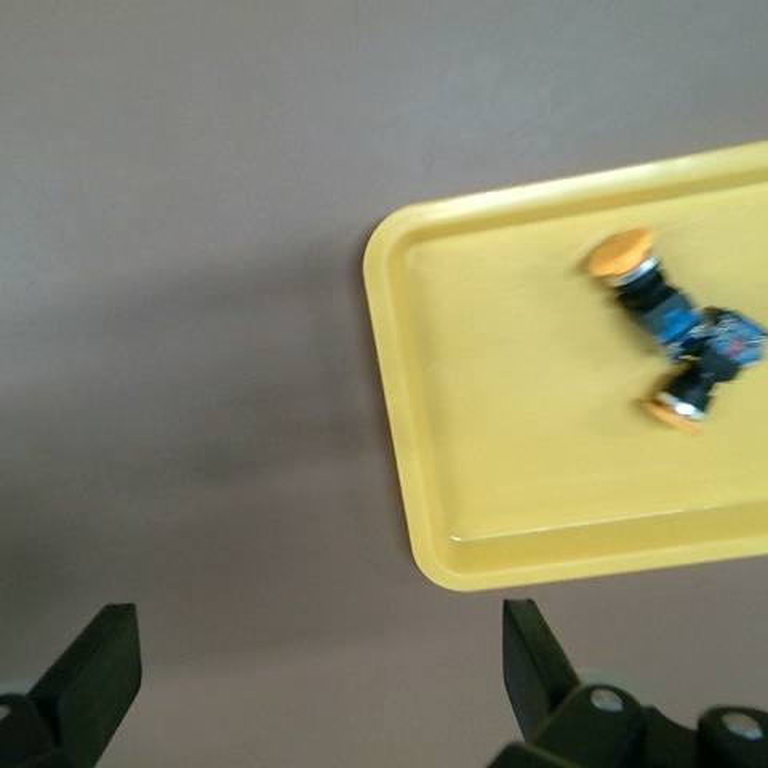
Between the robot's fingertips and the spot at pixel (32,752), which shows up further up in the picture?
In the picture, the robot's fingertips appear further up.

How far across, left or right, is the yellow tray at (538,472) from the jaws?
I'd say 13.6 cm right.

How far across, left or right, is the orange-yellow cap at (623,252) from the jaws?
I'd say 16.1 cm right.

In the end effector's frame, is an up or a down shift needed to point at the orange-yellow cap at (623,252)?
It's up in the gripper's frame.

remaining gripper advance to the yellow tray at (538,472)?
26.4 cm in the pointing direction.

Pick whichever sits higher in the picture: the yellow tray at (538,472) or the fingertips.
In the picture, the yellow tray at (538,472) appears higher than the fingertips.

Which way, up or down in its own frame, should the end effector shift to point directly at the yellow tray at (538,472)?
Move the gripper down.

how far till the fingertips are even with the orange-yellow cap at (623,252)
19.9 cm more.

